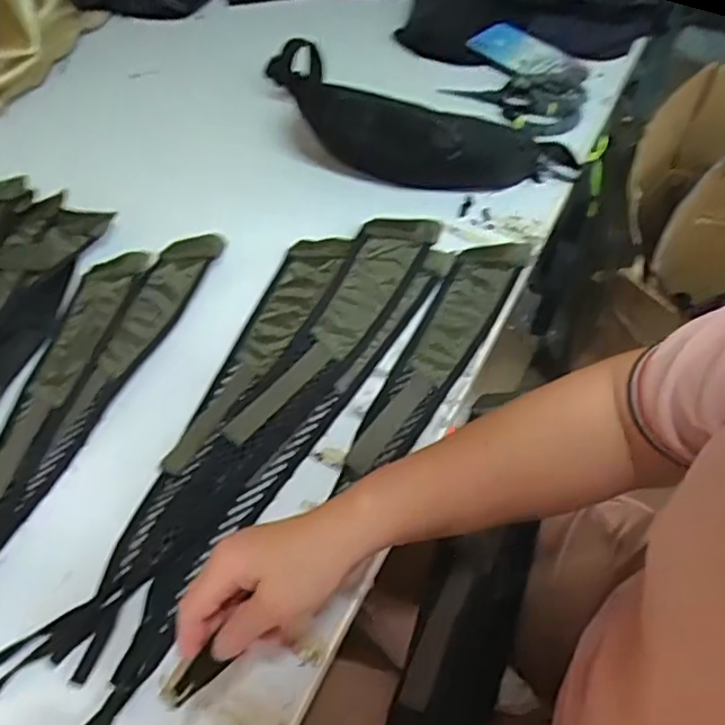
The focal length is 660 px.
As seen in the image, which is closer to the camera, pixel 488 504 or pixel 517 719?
pixel 488 504

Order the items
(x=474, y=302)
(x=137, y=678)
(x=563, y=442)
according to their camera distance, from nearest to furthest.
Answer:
(x=563, y=442)
(x=137, y=678)
(x=474, y=302)

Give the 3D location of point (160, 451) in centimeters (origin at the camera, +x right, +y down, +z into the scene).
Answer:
(-18.1, 8.0, 58.8)

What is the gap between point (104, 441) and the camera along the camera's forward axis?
1.890ft

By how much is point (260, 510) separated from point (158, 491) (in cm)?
8.5

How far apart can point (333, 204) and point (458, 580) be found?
483 mm

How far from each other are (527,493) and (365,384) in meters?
0.21

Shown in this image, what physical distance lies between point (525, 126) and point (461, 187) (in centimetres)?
12.8

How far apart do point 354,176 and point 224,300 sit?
8.39 inches

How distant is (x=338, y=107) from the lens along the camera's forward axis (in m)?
0.74

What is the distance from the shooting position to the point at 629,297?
40.37 inches

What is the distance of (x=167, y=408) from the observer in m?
0.61

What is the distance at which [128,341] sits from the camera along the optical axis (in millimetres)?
629

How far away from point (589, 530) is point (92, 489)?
42.1 cm

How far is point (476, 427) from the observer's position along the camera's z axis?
433 mm

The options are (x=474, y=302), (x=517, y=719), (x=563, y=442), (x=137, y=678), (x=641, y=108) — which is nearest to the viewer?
(x=563, y=442)

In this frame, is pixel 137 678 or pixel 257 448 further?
pixel 257 448

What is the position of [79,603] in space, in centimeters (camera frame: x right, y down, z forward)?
(-21.1, 18.0, 48.9)

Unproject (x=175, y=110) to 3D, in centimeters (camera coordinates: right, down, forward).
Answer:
(-29.0, -38.9, 101.4)

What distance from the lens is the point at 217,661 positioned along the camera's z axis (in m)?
0.40

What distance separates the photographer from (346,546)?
0.39 m

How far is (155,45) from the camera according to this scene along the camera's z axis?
35.91 inches

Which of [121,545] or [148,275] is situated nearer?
[121,545]
